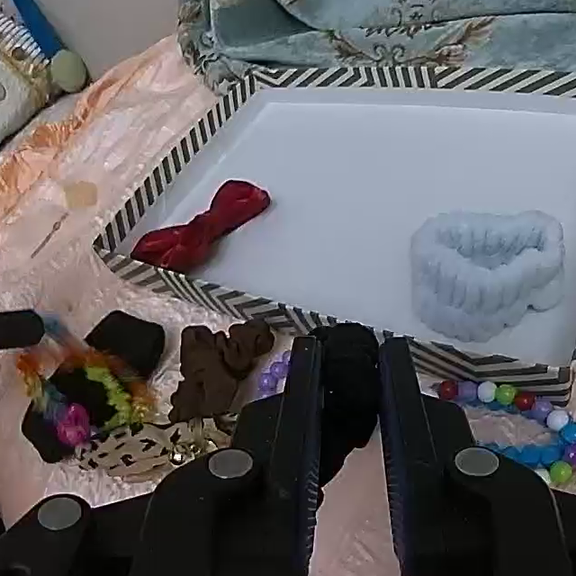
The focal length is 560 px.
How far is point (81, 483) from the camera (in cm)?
26.9
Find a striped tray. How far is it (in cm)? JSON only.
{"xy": [435, 357], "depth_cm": 24.4}
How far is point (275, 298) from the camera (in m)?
0.336
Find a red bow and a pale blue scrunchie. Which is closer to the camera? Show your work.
Red bow: at (175, 248), depth ≈ 36.4 cm
Pale blue scrunchie: at (480, 268), depth ≈ 24.3 cm
Compare the depths: 24.3 < 36.4
Answer: pale blue scrunchie
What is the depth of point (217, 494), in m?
0.070
